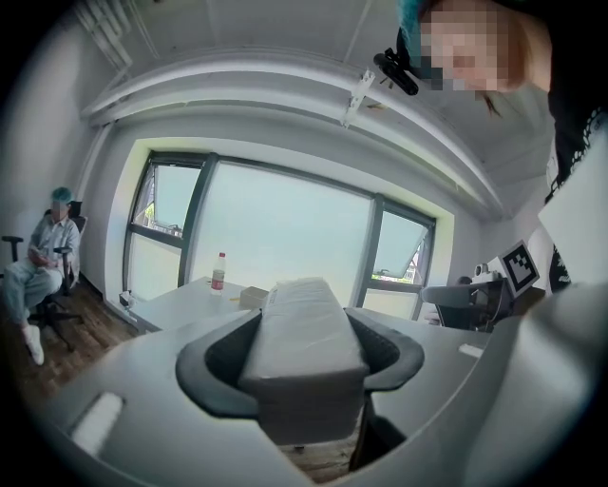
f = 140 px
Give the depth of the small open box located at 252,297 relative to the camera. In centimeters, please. Roughly 62.7 centimeters from the viewpoint.
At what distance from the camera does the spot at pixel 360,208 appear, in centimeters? About 140.5 centimeters from the camera.
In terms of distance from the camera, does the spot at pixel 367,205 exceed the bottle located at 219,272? yep
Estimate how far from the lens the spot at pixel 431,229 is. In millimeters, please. 1450 millimeters or so.
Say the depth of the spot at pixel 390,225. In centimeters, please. I'd estimate 151.6 centimeters.
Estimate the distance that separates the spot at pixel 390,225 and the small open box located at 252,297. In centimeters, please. They're about 160.0 centimeters apart.
